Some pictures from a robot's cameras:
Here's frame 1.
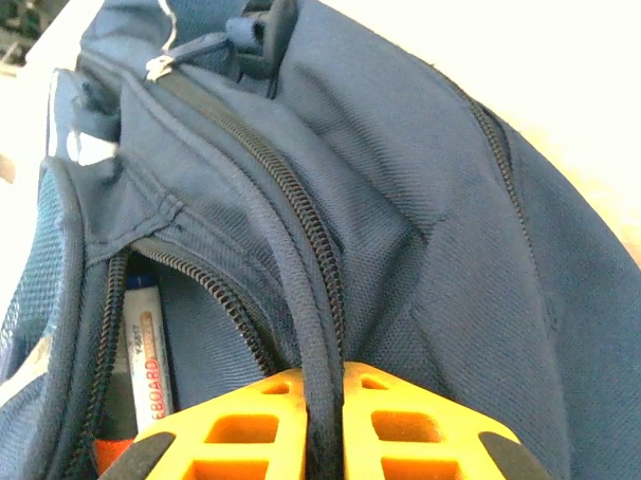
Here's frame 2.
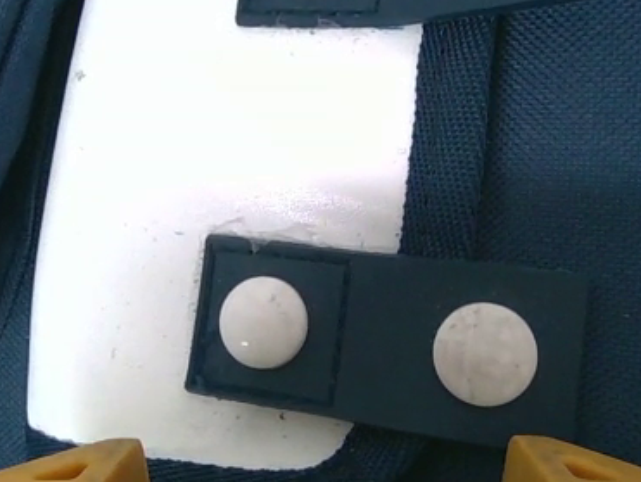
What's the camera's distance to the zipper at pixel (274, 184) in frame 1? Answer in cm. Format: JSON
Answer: {"value_cm": 9.9}
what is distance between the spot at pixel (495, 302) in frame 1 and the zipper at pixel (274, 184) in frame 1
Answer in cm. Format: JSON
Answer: {"value_cm": 6.2}
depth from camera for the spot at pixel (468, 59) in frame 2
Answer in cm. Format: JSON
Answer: {"value_cm": 10.3}
